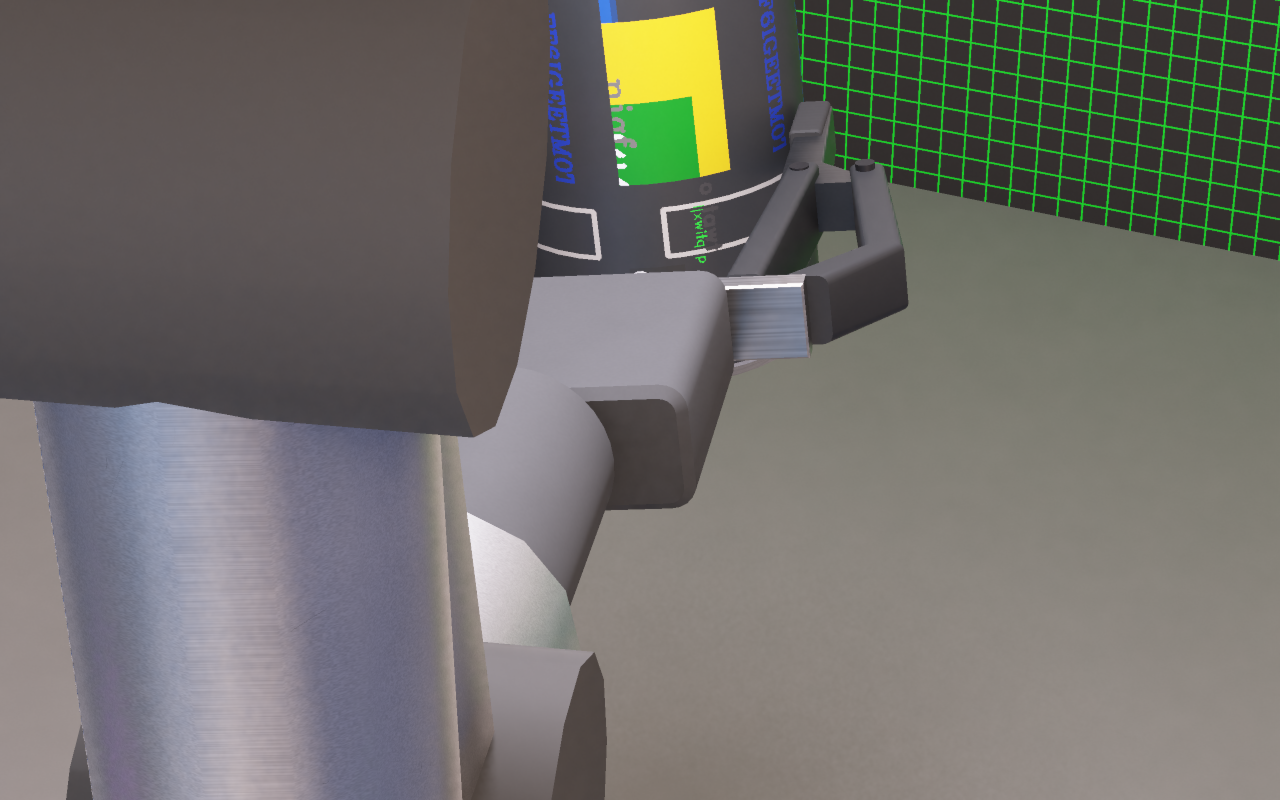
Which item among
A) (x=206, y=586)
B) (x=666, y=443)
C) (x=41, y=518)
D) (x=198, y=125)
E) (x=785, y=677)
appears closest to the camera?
(x=198, y=125)

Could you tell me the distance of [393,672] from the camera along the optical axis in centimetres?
46.5

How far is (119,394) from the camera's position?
16.72 inches

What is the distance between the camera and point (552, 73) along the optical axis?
82.5 centimetres

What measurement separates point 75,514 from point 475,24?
9.0cm

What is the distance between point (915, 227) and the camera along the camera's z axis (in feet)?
5.321

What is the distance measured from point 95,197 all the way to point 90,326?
1.7cm

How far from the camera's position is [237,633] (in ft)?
1.472

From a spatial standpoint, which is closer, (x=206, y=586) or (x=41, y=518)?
(x=206, y=586)

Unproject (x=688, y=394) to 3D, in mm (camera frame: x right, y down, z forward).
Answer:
(9, -1, 687)

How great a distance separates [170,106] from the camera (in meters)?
0.399

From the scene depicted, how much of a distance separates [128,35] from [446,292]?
4.7 cm

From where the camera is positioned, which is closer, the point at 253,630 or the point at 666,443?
the point at 253,630

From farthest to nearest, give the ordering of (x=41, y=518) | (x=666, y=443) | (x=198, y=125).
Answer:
(x=41, y=518) → (x=666, y=443) → (x=198, y=125)

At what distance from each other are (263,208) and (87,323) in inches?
1.09

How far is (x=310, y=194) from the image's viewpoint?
0.398m

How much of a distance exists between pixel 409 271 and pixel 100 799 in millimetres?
120

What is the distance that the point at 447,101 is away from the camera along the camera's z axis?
39.6 cm

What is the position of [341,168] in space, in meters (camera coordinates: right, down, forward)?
(-0.034, -0.026, 0.397)

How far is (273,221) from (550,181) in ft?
1.447

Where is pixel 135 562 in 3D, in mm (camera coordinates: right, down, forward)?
(-64, 21, 445)

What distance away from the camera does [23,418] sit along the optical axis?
1.467 m

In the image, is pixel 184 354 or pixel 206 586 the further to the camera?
pixel 206 586
